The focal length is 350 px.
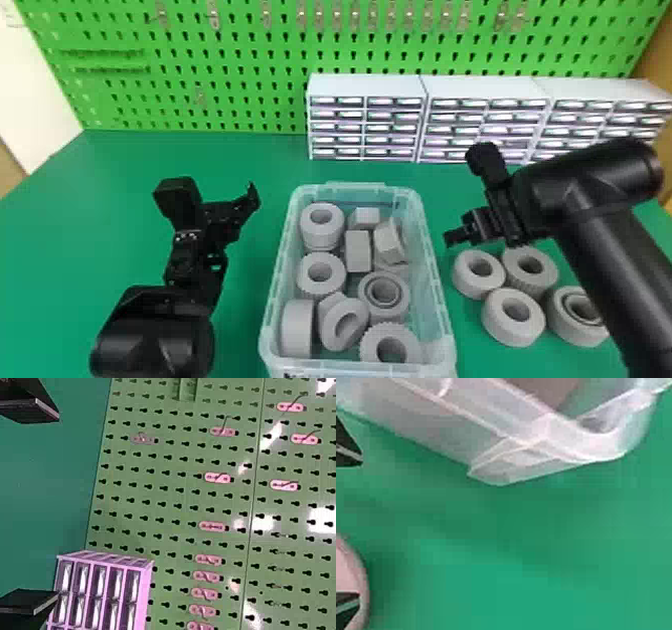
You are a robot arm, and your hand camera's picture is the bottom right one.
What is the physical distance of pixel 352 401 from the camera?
23.5cm

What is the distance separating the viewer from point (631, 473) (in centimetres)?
36.5

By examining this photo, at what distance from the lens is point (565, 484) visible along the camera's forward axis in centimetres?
33.2

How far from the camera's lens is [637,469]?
370 mm

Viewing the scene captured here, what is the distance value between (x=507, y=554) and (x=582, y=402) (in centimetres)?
13.9

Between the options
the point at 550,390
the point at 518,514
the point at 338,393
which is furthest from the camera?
the point at 518,514

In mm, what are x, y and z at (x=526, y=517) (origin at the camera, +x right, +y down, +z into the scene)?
(20, 13, 312)

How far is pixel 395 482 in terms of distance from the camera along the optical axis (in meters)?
0.270

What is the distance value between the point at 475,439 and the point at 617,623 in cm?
24.2

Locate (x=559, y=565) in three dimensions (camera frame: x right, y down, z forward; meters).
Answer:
(0.052, 0.058, 0.321)

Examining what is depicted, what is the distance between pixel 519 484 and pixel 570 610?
12.9 cm

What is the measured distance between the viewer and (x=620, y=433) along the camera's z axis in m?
0.182

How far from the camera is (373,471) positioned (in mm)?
265

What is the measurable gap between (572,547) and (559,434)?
182 mm

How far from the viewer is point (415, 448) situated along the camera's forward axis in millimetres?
279

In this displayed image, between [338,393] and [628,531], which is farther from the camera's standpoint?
[628,531]

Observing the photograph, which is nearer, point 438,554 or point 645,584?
point 438,554

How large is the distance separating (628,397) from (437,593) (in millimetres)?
197

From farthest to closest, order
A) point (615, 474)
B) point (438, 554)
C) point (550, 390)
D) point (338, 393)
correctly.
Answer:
point (615, 474)
point (438, 554)
point (550, 390)
point (338, 393)

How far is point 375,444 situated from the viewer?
10.52 inches

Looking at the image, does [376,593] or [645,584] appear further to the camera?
[645,584]

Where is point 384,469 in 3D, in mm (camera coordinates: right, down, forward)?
(-92, -26, 268)

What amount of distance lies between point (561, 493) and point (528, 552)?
6.6 cm
